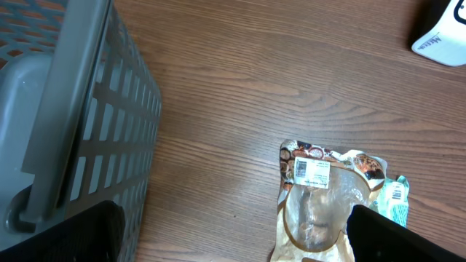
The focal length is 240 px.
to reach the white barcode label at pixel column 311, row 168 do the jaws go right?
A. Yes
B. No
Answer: A.
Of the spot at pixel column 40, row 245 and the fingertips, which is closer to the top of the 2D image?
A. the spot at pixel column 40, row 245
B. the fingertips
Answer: B.
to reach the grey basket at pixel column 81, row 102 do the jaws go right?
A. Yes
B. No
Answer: B.
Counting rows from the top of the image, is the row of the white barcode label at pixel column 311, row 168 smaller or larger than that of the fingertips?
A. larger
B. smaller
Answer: B.
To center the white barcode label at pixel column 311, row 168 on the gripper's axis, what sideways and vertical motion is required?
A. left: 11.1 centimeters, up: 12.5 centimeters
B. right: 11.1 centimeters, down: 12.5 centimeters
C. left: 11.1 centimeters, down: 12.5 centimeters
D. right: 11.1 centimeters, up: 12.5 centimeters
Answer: B.
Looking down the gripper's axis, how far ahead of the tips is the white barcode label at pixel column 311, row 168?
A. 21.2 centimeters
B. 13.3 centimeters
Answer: A.
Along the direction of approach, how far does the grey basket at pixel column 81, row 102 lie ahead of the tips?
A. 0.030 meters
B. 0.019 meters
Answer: A.
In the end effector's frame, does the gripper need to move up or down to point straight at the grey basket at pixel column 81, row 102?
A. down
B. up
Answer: B.
